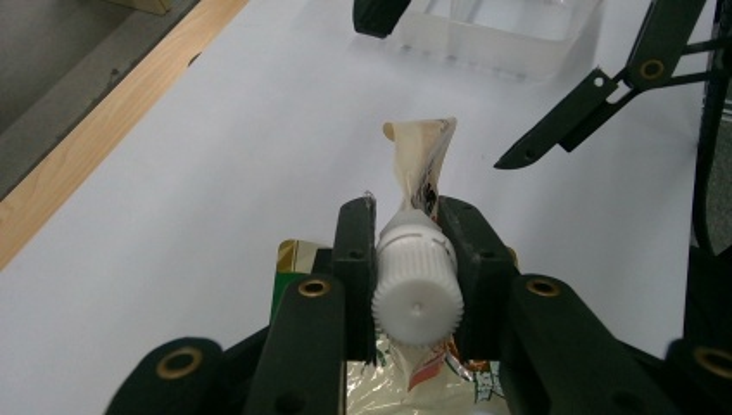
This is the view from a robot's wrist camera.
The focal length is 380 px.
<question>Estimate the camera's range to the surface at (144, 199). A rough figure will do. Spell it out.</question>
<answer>thirty-five centimetres</answer>
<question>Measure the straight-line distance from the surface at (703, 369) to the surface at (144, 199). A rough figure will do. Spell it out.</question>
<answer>thirty-nine centimetres</answer>
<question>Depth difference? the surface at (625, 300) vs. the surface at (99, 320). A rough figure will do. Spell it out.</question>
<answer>five centimetres</answer>
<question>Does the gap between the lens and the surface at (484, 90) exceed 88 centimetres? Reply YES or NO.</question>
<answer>NO</answer>
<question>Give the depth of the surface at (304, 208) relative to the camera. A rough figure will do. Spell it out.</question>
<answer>thirty-eight centimetres</answer>
